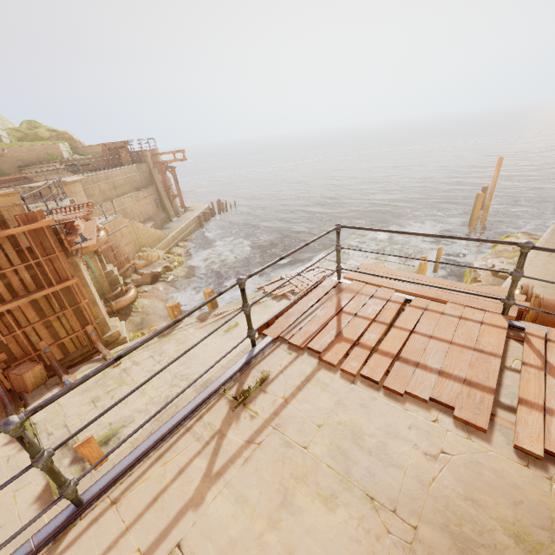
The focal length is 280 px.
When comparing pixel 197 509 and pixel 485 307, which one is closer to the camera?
pixel 197 509

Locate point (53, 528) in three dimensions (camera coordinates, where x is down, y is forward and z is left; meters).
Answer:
(1.79, 1.98, 1.60)

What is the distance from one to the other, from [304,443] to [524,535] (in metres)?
1.45

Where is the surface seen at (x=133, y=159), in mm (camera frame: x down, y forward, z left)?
(-11195, 26438, 13756)

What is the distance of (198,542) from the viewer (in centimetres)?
185

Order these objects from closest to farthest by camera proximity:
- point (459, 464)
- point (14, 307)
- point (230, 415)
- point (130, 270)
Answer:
point (459, 464) < point (230, 415) < point (14, 307) < point (130, 270)

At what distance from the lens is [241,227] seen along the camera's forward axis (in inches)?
1298

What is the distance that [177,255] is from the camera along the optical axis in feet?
78.7

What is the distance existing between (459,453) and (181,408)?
2433 millimetres

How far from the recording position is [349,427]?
2.43 metres

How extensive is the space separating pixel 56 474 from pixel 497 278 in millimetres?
16366

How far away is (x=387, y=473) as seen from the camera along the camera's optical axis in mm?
2086

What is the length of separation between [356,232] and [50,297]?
79.1 feet

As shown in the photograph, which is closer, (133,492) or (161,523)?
(161,523)

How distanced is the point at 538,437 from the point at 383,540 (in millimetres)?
1451

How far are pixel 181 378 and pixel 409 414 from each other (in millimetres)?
7591

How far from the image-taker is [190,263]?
23.0m

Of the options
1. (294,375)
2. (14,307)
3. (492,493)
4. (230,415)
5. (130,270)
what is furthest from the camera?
(130,270)

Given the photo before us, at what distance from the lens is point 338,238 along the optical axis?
4.33 meters

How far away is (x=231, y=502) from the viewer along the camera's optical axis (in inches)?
80.0

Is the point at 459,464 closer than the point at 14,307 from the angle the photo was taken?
Yes

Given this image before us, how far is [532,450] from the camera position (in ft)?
6.75

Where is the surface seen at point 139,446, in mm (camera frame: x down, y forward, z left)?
(1491, 2453, 1223)
